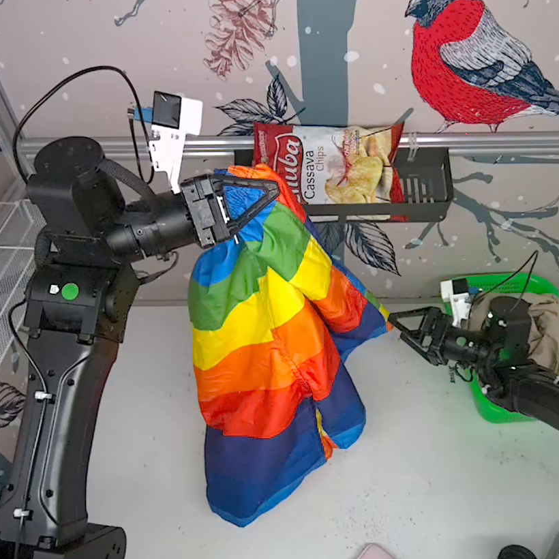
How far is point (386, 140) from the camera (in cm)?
88.7
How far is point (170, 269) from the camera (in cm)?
52.8
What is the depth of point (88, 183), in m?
0.416
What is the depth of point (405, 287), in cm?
127.4
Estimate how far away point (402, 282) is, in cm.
125.8
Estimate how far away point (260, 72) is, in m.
0.897
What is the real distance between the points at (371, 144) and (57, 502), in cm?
74.8
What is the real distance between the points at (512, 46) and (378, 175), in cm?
31.7
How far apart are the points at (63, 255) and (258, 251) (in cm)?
19.6
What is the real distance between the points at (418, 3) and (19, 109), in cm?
73.9
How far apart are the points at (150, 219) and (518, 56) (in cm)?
76.8
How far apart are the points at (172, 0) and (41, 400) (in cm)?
73.0
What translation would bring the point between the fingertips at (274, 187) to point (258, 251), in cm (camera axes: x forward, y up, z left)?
1.1, -6.7, 1.8
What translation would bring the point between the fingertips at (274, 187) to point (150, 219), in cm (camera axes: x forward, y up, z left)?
-5.5, -4.8, 11.7
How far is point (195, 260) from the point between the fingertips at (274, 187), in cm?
17.1
